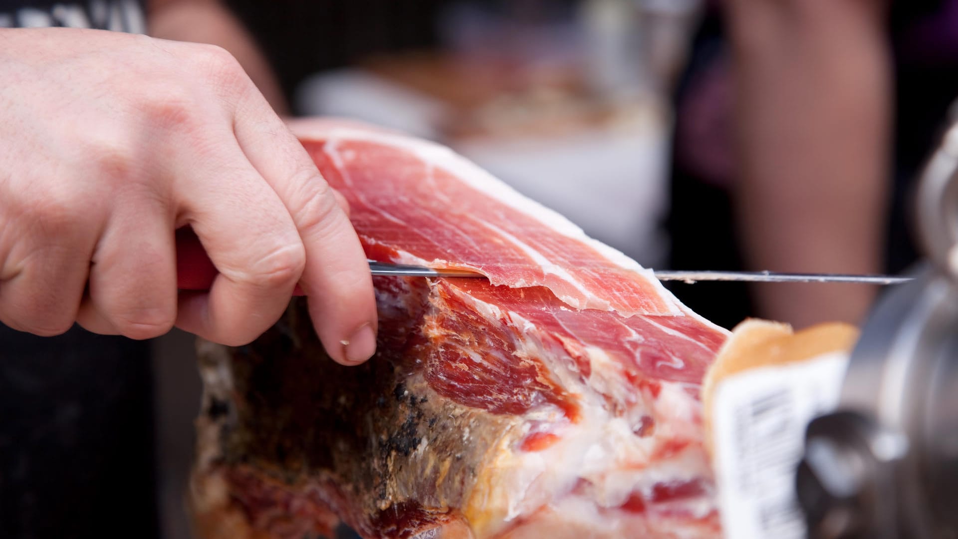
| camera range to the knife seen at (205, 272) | 41.4 cm |
